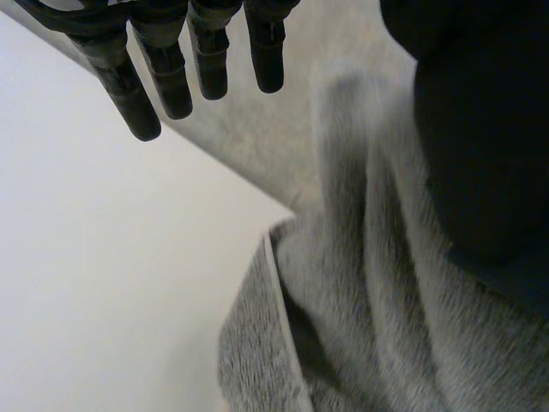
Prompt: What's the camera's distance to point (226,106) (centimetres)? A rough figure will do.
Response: From where the picture was taken, point (226,106) is about 55 centimetres away.

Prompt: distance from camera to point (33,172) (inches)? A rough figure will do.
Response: From the lens, point (33,172) is about 18 inches away.

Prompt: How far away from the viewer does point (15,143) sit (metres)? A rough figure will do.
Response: The distance from the camera to point (15,143) is 0.47 metres.

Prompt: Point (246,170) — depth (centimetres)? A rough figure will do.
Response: Seen from the camera, point (246,170) lies at a depth of 59 centimetres.

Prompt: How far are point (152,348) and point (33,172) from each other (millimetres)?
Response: A straight line from point (152,348) to point (33,172) would be 296 millimetres long.

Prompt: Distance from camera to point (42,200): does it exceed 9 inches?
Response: yes

